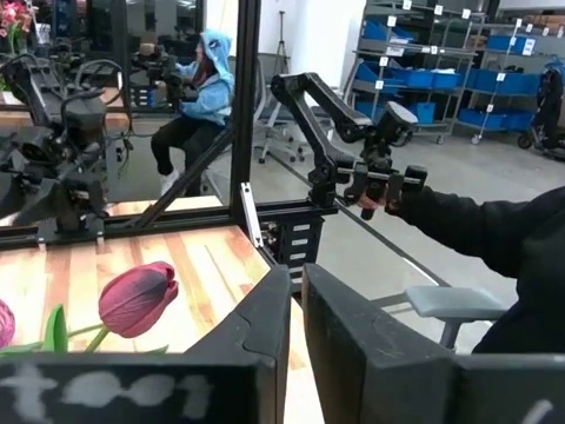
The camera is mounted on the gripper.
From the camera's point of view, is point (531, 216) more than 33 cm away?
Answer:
Yes.
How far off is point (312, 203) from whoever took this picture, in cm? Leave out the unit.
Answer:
102.9
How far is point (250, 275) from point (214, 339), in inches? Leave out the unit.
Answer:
26.6
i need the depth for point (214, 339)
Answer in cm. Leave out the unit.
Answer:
6.5
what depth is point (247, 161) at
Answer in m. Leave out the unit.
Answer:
0.858
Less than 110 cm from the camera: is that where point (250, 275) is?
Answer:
Yes.
